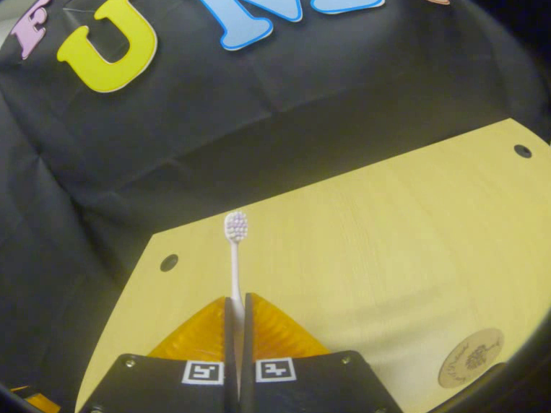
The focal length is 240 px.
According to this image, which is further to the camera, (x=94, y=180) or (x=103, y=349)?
(x=94, y=180)

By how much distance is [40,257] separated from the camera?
495mm

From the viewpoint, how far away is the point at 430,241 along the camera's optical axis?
288mm

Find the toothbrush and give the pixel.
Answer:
[235,242]

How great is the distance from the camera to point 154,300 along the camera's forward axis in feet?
1.326

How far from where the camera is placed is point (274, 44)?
0.343 m

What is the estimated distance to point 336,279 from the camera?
0.313 metres

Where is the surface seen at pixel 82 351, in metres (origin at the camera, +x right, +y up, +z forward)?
(-0.806, -0.755, 0.554)

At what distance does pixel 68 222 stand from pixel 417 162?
109.9 cm

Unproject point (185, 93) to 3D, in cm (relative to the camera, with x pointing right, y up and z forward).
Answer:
(-18.4, 27.8, 41.8)

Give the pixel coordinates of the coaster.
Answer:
(470, 358)

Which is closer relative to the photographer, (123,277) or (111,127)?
(111,127)

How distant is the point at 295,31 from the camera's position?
31.9 cm

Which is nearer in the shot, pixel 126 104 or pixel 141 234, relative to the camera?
pixel 126 104

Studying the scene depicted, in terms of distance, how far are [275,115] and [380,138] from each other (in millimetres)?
239

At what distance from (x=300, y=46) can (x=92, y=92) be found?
518 mm

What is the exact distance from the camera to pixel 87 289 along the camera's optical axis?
0.642 meters

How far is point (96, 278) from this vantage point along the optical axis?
67.8 centimetres
